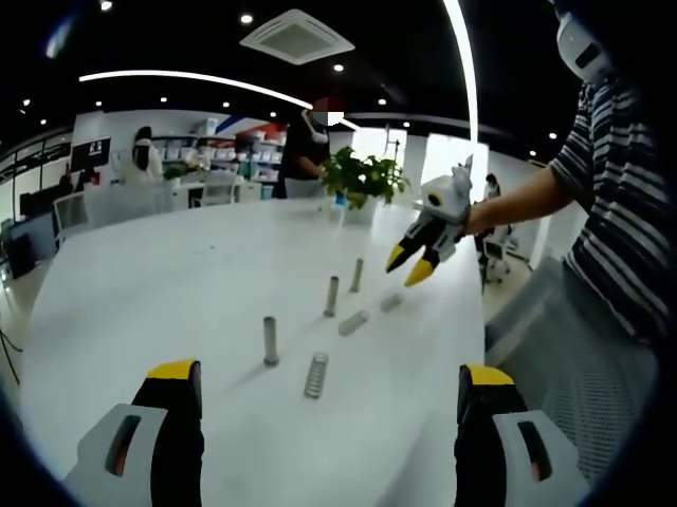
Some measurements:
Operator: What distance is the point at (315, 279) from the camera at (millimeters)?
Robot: Roughly 410 millimeters.
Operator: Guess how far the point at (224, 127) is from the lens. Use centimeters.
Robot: Estimated at 396.8 centimeters.
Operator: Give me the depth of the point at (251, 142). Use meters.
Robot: Maybe 3.326 meters.
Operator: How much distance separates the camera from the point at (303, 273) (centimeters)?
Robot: The depth is 42.9 centimeters.
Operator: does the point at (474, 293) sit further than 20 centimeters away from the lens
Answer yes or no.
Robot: Yes
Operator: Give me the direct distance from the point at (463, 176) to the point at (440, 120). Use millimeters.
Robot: Best guess: 4704 millimeters.
